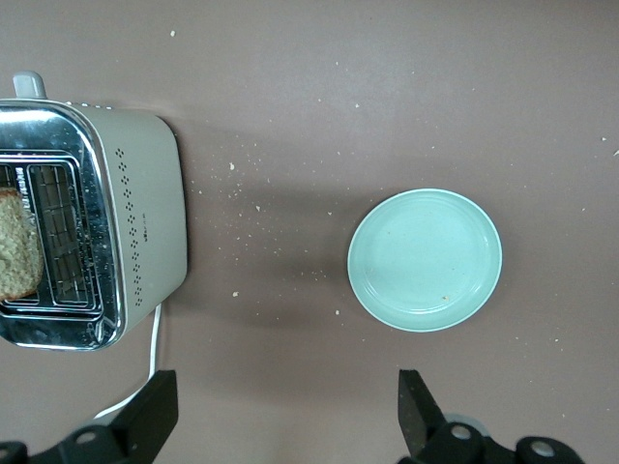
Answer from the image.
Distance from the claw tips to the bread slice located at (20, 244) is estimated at 13 in.
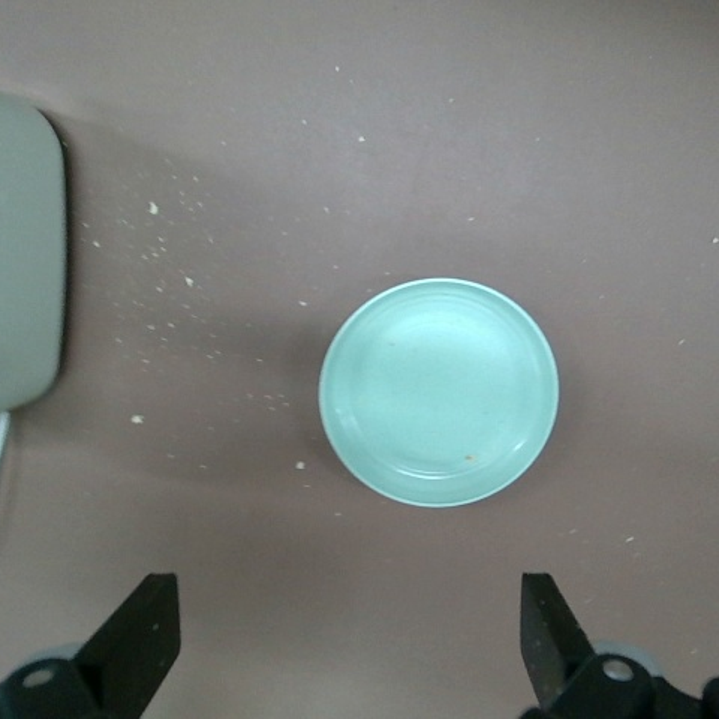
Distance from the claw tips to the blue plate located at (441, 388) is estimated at 14 in.
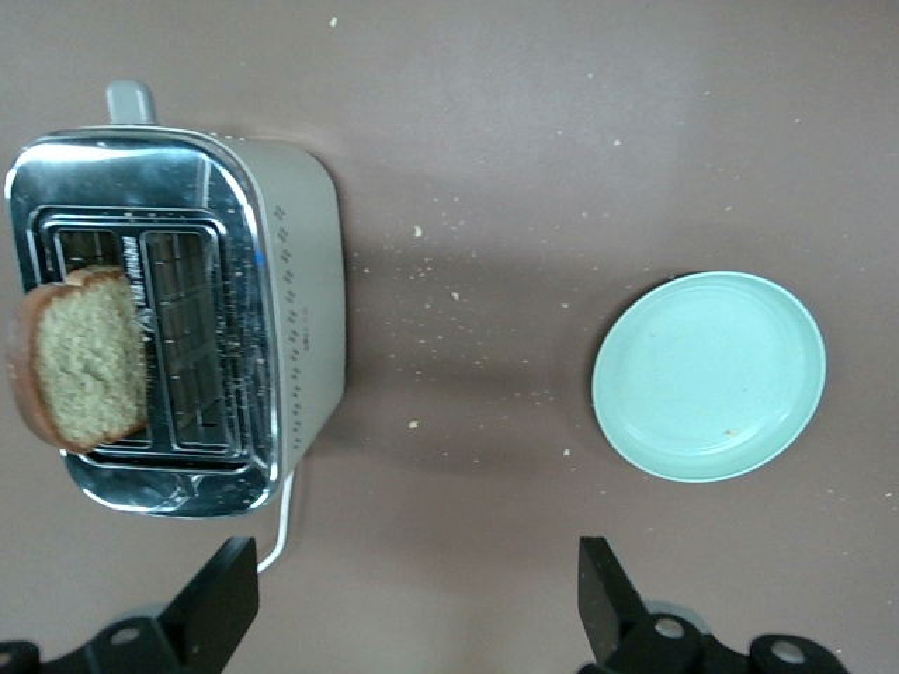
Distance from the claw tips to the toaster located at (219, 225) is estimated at 9 in.
